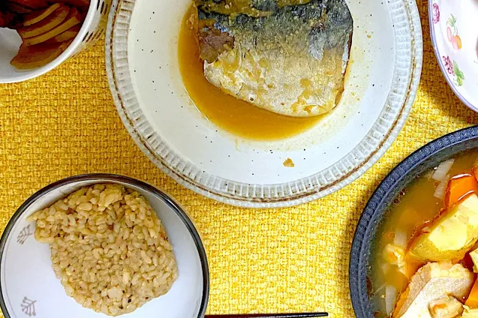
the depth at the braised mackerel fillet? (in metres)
0.418 m
